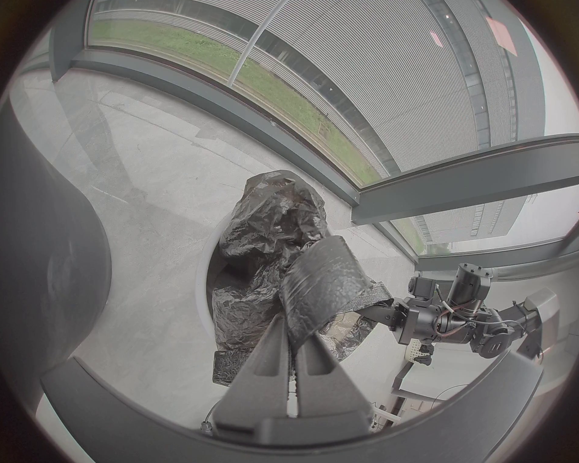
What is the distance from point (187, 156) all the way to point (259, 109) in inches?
10.60

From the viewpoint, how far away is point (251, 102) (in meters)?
0.396

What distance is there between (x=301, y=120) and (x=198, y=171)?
364 mm

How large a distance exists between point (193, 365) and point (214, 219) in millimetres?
374

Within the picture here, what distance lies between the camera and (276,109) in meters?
0.427

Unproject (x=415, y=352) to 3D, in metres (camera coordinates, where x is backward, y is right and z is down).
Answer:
(-1.124, 1.339, 1.288)

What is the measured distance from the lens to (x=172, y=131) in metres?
0.304

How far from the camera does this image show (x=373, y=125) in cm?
42.3

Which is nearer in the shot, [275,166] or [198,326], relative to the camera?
[198,326]

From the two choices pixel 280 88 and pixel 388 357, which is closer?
pixel 280 88

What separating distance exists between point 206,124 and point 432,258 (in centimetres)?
215.4

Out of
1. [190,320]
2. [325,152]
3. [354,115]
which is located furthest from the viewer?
[325,152]

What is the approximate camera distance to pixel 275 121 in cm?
44.8

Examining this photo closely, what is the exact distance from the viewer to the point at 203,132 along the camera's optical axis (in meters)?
0.355

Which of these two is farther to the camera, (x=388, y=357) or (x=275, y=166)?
(x=388, y=357)

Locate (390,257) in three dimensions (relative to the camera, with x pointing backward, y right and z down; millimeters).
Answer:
(-1007, 720, 183)

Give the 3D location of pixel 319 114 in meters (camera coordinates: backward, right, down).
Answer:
(-0.433, 0.096, -0.378)

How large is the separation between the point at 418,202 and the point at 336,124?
1.352 feet

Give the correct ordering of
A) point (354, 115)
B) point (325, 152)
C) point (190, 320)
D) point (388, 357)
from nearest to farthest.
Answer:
point (190, 320) → point (354, 115) → point (325, 152) → point (388, 357)

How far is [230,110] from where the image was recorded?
0.363 metres

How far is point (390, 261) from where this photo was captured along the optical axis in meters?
1.004

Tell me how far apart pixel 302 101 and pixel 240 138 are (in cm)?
22.2

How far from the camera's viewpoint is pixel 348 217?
710mm
